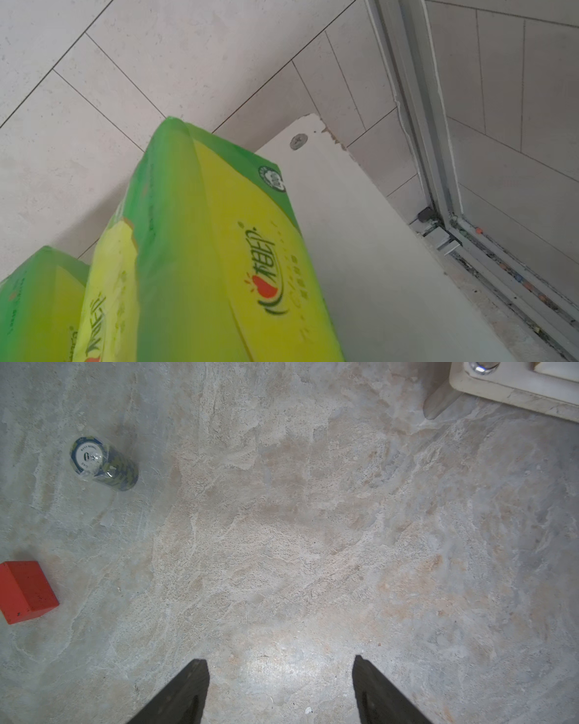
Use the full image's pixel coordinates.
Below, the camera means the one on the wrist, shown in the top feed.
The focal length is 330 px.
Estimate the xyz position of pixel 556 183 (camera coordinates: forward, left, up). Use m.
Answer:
(0.336, -0.231, -0.006)

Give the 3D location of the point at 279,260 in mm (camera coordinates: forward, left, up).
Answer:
(104, 4, -24)

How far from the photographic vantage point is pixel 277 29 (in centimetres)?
30.9

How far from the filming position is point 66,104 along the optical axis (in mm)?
258

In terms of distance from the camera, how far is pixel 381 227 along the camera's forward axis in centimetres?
16.1

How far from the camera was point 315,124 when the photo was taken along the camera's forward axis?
0.225 m

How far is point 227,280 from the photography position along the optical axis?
0.087m

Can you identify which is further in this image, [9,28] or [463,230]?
[463,230]

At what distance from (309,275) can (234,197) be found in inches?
1.39

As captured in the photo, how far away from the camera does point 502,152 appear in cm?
36.8

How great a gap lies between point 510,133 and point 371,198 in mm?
236

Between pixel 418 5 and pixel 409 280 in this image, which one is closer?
pixel 409 280

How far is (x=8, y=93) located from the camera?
9.29 inches

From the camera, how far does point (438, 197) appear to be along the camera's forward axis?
1.622 ft

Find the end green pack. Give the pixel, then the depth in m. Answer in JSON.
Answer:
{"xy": [240, 292], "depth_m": 0.086}

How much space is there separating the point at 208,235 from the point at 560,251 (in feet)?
1.412

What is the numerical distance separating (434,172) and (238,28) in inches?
11.86

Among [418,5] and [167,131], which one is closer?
[167,131]
